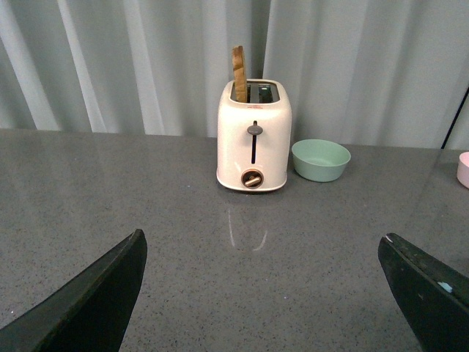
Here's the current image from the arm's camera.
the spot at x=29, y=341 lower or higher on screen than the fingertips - lower
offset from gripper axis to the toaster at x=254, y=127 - 0.024 metres to the right; 0.089 metres down
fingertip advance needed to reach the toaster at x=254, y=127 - 0.361 metres
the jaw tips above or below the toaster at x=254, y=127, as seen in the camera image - below
